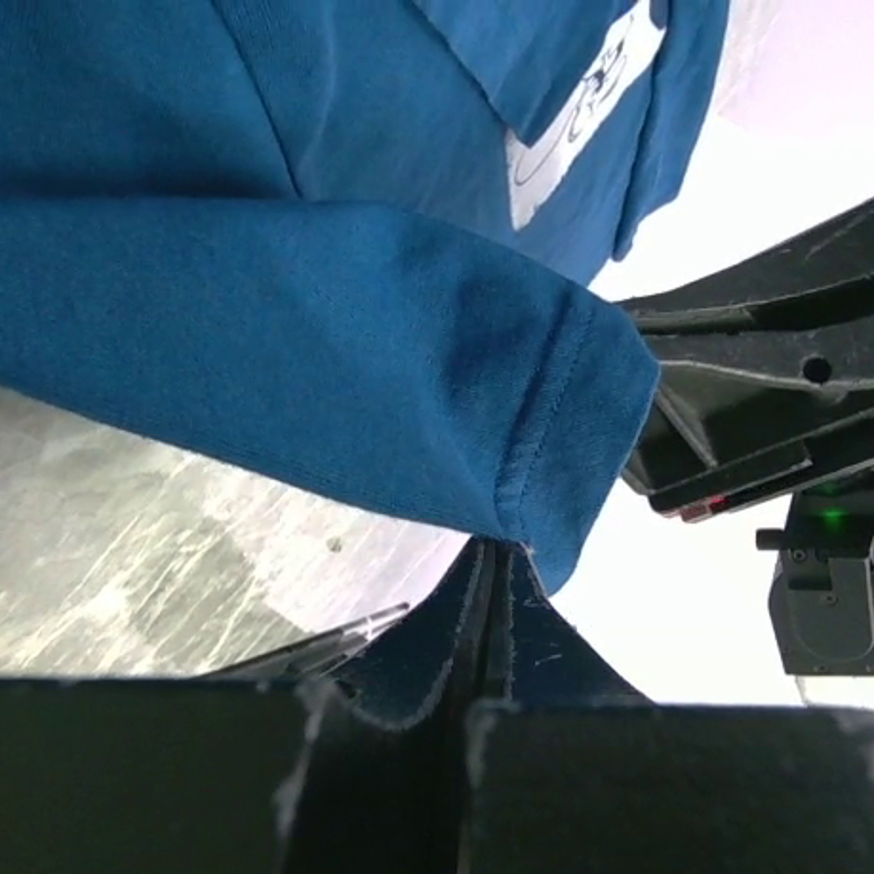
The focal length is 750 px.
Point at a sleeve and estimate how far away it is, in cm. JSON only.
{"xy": [372, 357], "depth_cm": 14.6}
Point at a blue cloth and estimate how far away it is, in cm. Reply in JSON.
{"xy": [219, 233], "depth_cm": 12.8}
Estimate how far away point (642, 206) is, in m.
0.58
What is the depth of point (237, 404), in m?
0.14
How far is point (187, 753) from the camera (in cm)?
3.2
